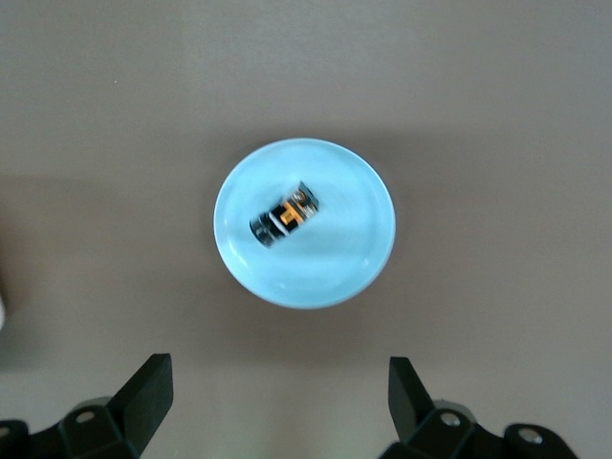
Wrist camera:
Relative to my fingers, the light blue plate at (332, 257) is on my right.
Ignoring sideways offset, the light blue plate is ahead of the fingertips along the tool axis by 24.0 centimeters.
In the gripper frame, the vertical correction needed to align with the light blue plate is 0.3 centimeters up.
